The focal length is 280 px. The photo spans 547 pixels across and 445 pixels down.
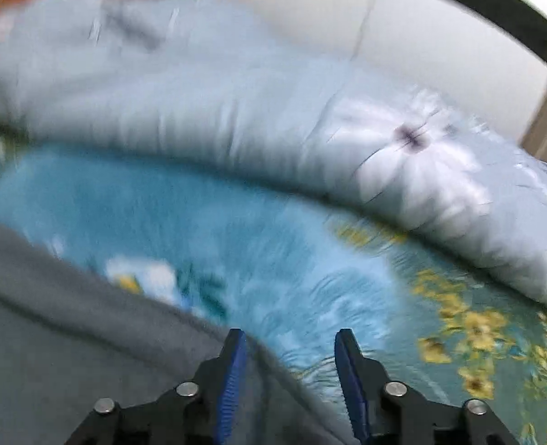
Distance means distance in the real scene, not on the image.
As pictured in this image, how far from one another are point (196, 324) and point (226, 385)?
0.101 metres

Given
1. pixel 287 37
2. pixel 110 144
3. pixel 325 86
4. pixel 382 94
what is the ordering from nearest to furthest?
1. pixel 110 144
2. pixel 325 86
3. pixel 382 94
4. pixel 287 37

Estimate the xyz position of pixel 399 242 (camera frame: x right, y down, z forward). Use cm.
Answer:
(12.8, 1.7, 26.3)

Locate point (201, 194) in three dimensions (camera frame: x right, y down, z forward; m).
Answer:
(-0.073, -0.030, 0.277)

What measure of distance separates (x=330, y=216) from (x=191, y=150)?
0.167 meters

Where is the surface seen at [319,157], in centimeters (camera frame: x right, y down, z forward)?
(4.4, -6.5, 26.9)

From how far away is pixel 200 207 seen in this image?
0.860 ft

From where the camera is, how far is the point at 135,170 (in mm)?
299

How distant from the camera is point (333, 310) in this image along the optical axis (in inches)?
7.79

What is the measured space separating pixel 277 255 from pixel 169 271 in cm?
8.9

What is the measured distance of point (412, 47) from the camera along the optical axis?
3.381 ft

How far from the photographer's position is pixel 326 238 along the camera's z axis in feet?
0.826

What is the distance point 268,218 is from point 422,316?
0.165 metres

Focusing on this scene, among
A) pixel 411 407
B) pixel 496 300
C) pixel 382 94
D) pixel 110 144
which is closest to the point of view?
pixel 411 407

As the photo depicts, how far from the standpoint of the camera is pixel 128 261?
208mm

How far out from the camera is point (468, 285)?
235mm

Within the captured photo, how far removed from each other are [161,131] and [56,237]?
164 millimetres

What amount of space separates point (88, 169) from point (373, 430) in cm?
37.8

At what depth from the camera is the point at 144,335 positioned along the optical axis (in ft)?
0.517

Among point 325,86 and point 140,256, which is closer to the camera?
point 140,256

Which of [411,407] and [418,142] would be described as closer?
[411,407]

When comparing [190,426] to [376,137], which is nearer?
[190,426]

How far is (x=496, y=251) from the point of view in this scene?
0.229m
